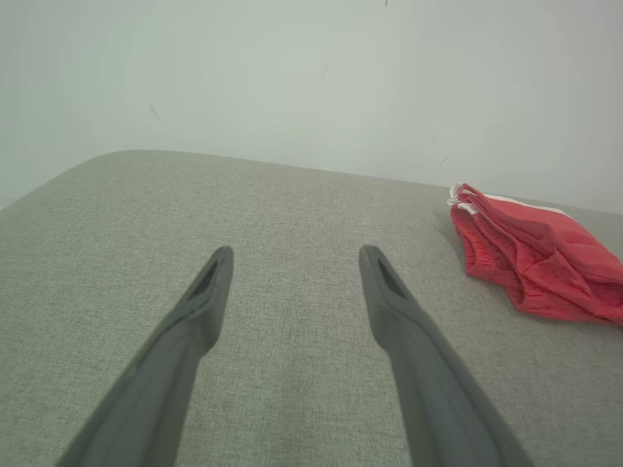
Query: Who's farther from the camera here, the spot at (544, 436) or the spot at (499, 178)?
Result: The spot at (499, 178).
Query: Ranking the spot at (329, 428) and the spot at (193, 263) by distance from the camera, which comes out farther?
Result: The spot at (193, 263).
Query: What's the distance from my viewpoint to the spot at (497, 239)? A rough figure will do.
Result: 11 inches.
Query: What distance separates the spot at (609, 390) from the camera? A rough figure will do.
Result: 9 inches.
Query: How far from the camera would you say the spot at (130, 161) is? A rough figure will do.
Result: 17 inches.
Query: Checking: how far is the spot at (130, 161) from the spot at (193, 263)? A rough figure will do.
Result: 11 inches.
